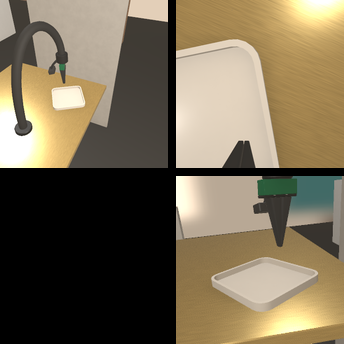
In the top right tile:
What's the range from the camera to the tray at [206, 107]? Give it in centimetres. 15.5 centimetres from the camera.
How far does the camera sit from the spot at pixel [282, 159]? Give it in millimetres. 174 millimetres, roughly.
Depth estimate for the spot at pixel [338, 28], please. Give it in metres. 0.131 metres.
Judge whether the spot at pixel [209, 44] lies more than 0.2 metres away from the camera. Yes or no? no
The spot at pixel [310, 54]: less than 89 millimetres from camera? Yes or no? no
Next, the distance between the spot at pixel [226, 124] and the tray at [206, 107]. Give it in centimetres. Estimated: 3.5 centimetres.
